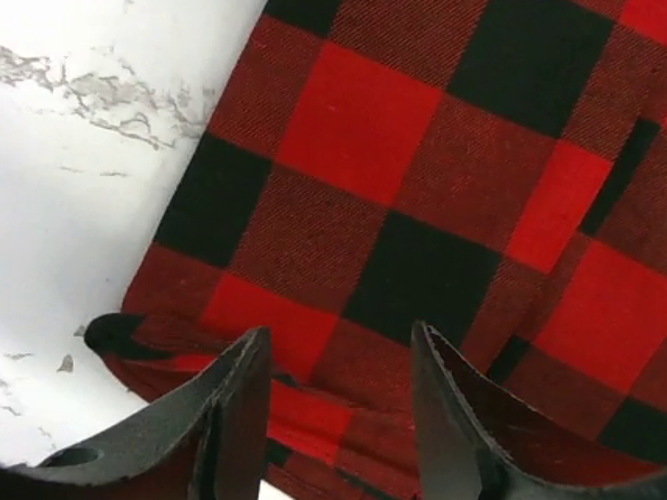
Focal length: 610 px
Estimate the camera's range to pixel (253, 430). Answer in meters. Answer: 0.112m
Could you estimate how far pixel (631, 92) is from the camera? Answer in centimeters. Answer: 18.6cm
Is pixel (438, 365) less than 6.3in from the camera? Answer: yes
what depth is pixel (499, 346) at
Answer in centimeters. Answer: 19.9cm
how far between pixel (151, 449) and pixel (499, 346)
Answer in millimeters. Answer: 144mm
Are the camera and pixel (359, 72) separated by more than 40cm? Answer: no
